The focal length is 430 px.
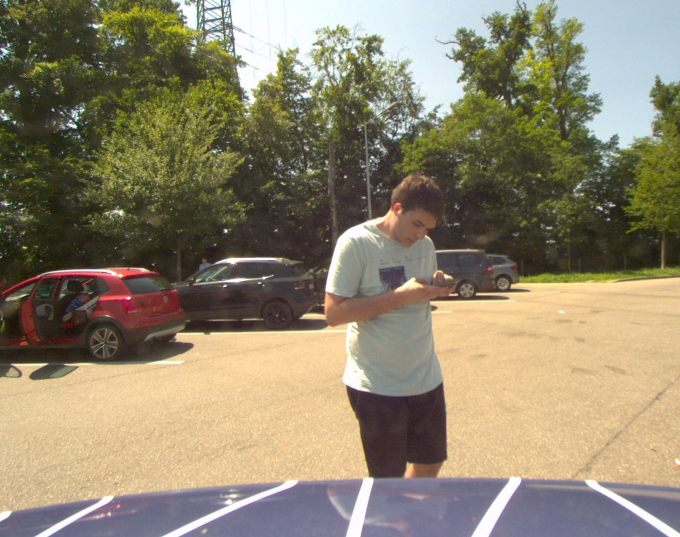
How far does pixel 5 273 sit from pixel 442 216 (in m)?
22.8

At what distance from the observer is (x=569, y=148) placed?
29.3 meters

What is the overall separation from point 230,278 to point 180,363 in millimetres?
2773

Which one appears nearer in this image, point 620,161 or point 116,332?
point 116,332

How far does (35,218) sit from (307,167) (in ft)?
50.5

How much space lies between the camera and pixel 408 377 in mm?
1771

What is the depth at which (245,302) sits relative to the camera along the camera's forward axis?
9.66m

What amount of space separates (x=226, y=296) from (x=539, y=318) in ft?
24.7

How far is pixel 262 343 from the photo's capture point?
29.2 feet

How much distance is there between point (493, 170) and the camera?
26.6 meters

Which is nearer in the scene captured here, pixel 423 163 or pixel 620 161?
pixel 423 163

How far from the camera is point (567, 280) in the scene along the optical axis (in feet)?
67.2

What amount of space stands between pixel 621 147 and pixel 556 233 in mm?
21135

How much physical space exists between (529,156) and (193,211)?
2056cm

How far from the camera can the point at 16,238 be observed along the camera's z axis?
20.2 metres

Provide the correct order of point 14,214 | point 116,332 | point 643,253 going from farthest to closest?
1. point 643,253
2. point 14,214
3. point 116,332

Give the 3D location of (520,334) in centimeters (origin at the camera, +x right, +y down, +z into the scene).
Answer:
(372, 133, 865)

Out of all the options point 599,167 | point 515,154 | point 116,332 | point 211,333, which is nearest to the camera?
point 116,332

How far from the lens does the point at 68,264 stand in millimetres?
21027

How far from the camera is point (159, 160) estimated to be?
56.5 ft

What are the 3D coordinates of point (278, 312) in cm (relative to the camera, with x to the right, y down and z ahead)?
(-127, 95, 961)

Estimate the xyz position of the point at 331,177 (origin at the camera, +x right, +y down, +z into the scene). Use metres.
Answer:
(-0.35, -5.38, 25.59)

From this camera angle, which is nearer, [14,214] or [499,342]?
[499,342]
